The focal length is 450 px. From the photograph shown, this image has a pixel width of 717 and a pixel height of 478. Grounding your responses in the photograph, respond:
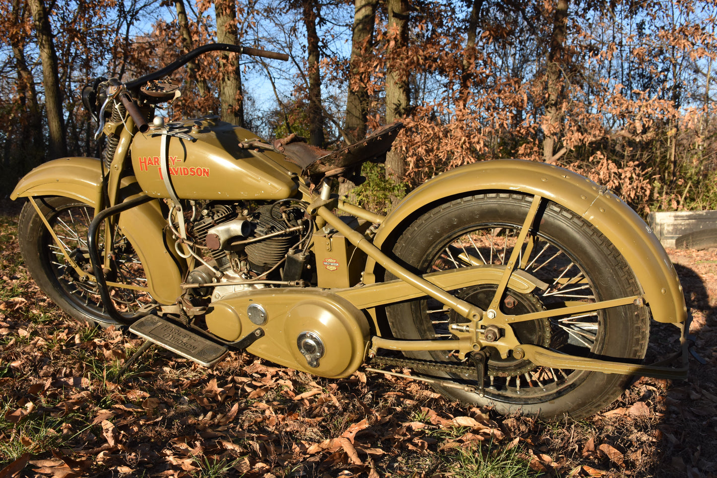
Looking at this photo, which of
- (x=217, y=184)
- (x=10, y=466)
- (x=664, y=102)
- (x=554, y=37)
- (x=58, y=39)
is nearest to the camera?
(x=10, y=466)

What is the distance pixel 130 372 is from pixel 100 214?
3.34 ft

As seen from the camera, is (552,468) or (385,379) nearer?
(552,468)

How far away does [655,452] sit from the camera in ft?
7.09

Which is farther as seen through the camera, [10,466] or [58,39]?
[58,39]

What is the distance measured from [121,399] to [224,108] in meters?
5.95

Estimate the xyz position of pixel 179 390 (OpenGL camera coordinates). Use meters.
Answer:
(-1.09, -0.92, -2.75)

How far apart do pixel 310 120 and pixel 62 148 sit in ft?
18.9

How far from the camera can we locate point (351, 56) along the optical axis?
7.95 meters

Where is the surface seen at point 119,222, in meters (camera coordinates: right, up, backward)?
(-1.61, 0.11, -3.03)

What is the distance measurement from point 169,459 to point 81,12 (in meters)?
12.5

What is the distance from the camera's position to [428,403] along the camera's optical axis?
2629mm

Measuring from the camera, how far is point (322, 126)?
983 centimetres

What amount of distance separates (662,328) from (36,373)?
442 centimetres

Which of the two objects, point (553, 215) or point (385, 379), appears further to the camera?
point (385, 379)

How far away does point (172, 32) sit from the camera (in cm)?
927

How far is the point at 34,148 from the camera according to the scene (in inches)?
449

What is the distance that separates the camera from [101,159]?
3.10 m

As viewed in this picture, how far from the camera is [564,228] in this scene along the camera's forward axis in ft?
6.97

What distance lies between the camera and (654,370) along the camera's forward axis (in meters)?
2.00

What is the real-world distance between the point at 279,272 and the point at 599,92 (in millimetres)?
6102

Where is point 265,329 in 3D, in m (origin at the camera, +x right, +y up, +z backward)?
(-0.56, -0.55, -2.71)

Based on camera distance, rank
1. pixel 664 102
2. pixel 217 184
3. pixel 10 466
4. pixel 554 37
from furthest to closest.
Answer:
pixel 554 37
pixel 664 102
pixel 217 184
pixel 10 466
